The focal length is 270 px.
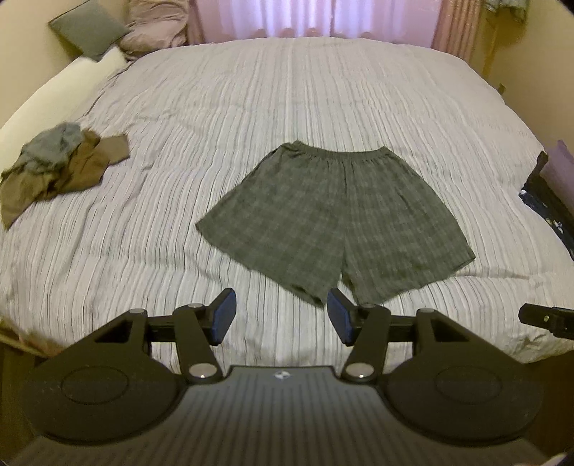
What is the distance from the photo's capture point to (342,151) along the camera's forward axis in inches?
24.86

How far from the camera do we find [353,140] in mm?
655

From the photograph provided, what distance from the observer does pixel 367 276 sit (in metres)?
0.44

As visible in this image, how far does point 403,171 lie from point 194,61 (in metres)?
1.02

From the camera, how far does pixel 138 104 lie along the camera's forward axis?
825 mm

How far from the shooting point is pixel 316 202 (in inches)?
21.18

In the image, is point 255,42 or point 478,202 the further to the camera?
point 255,42

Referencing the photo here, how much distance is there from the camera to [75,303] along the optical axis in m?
0.43

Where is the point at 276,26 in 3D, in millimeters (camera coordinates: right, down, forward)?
(-54, -1484, 1532)

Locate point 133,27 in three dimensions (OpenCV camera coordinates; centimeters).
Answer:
(-100.3, -135.5, 118.1)

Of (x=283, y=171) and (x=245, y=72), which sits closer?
(x=283, y=171)

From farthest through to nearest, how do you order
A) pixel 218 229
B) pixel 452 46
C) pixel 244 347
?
pixel 452 46
pixel 218 229
pixel 244 347

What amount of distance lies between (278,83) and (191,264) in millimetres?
691

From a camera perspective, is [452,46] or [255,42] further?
[452,46]

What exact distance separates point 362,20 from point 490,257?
1.87 meters

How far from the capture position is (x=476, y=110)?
2.503 ft

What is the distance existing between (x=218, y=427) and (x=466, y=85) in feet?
4.60

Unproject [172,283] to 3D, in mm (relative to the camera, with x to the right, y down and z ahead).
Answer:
(-205, 95, 456)

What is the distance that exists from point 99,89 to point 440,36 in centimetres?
233.9

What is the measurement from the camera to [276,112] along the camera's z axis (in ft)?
2.40

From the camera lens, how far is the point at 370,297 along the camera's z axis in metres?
0.42

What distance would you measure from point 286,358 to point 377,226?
30.2cm

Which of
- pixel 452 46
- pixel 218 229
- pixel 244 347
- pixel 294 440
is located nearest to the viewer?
pixel 294 440
